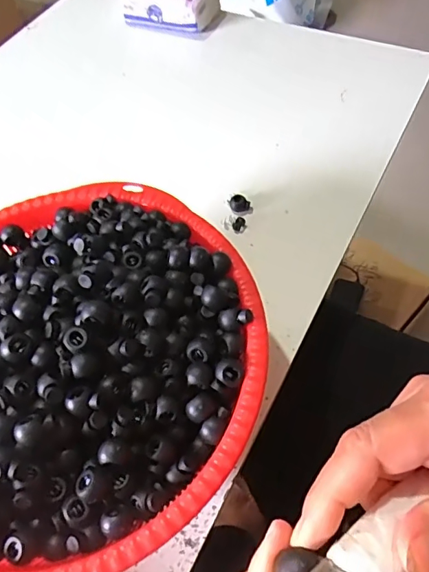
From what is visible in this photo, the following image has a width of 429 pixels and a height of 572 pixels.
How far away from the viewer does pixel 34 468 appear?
0.775 ft

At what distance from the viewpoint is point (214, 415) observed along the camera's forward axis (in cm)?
25.2

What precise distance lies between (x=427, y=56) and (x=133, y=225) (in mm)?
417

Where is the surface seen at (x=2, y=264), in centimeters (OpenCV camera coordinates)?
(-13.9, -1.4, 31.1)

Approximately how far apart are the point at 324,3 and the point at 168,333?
1.367m

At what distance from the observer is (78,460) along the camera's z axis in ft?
0.810

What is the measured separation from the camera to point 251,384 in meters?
0.251

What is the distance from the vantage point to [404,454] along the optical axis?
166 millimetres

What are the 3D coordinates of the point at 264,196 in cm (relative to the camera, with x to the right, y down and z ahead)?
(4.5, -8.0, 42.1)

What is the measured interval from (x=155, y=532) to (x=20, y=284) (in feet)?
0.503

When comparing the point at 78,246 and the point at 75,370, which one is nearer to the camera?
the point at 75,370

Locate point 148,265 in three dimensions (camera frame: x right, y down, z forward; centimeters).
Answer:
(-4.0, -1.3, 28.5)

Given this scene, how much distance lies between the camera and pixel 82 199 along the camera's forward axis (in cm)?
33.2

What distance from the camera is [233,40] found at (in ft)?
1.763

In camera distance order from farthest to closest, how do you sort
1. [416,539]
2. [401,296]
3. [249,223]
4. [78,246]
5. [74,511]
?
1. [401,296]
2. [249,223]
3. [78,246]
4. [74,511]
5. [416,539]

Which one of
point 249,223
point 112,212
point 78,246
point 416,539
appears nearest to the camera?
point 416,539

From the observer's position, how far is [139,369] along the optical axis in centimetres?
25.2

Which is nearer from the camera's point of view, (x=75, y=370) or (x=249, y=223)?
(x=75, y=370)

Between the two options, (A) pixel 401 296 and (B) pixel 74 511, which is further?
(A) pixel 401 296

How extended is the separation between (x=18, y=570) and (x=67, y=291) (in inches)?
5.29

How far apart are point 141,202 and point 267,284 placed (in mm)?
163

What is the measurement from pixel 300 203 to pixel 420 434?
28.4cm

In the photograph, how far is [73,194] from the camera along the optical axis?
13.07 inches
